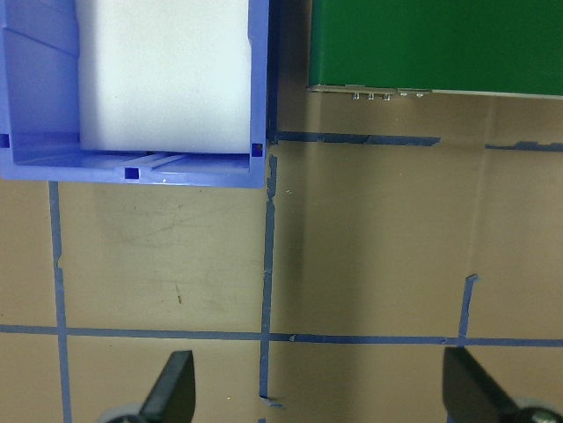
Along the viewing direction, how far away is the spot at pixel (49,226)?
approx. 45.4 cm
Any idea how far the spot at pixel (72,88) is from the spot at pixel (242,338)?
approx. 32.3 cm
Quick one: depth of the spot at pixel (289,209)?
approx. 45.5 cm
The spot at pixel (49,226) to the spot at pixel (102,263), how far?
approx. 7.0 cm
